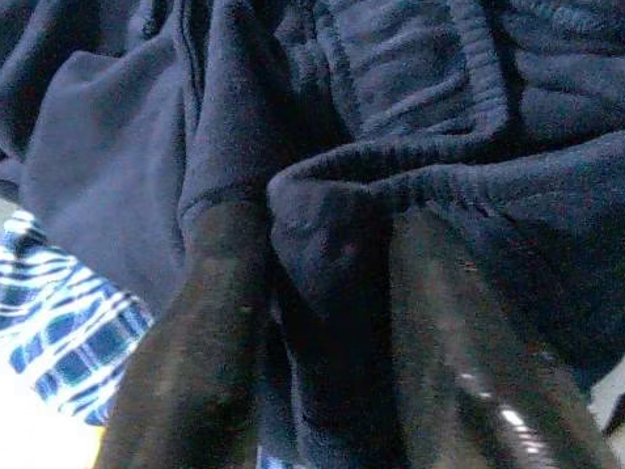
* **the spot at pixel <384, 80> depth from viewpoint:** 5 in
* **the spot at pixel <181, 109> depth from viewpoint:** 6 in
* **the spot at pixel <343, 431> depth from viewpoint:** 4 in
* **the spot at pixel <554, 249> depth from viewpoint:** 4 in
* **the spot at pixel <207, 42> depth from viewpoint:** 5 in
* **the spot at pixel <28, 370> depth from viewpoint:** 7 in
